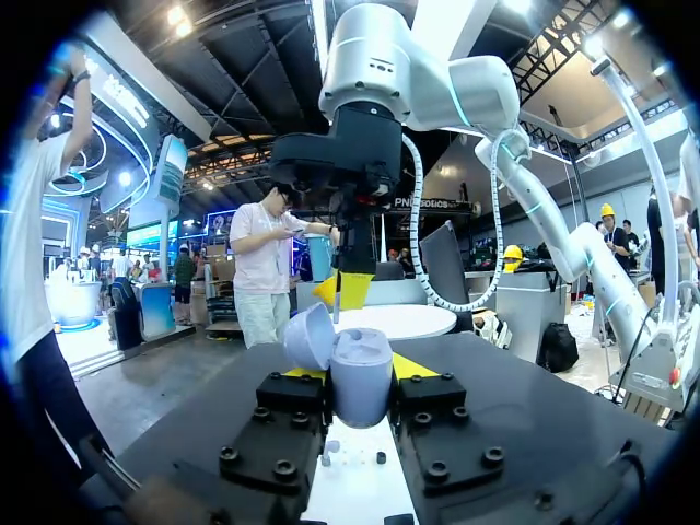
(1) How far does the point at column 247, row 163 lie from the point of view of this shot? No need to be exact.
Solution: 5.2 m
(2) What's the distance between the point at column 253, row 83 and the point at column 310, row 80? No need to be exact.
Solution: 1.1 m
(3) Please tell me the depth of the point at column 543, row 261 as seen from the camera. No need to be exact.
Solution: 1.5 m
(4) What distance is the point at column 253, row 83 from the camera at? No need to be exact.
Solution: 2.8 m
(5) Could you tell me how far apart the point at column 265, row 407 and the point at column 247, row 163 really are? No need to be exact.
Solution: 6.6 m
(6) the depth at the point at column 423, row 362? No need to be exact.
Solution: 0.5 m
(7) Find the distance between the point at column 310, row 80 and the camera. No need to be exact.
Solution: 2.9 m
